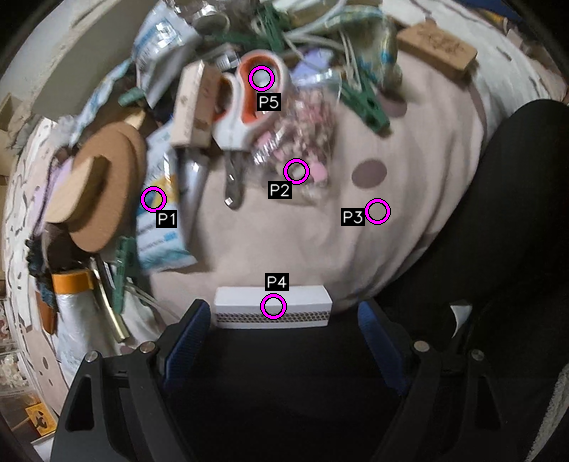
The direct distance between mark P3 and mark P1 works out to 13.4 cm.
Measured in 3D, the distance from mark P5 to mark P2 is 6.6 cm.
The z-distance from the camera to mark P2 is 11.4 cm.
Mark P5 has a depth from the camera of 10.6 cm.
